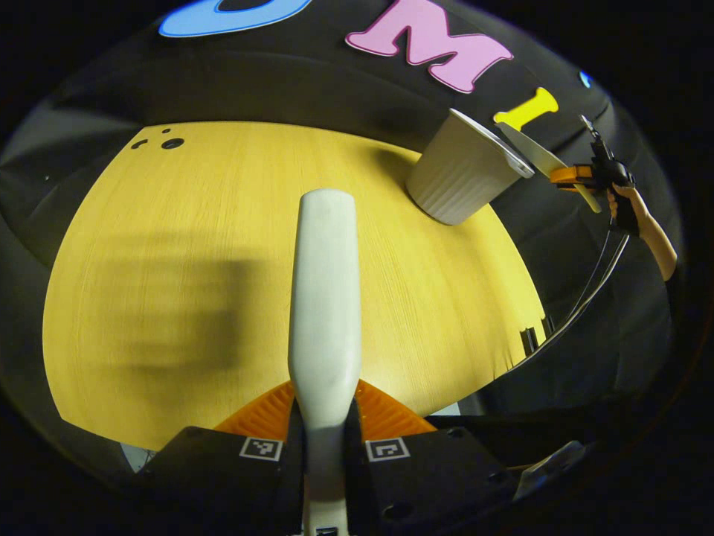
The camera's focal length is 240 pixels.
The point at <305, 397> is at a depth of 0.09m.
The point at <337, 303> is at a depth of 0.11m.
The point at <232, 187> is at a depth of 0.32m.
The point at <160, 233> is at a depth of 0.24m.
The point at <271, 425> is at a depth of 0.08m.
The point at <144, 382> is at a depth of 0.15m.
